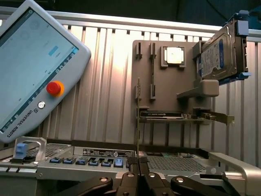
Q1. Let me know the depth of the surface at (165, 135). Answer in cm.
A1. 40.9 centimeters

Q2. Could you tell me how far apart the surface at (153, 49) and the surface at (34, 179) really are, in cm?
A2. 35.5 centimeters

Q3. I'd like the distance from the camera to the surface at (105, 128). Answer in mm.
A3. 401 millimeters

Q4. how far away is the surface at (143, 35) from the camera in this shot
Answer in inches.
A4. 17.3 inches

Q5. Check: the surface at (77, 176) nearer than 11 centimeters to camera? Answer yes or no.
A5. no

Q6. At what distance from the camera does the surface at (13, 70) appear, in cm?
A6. 38.3 centimeters

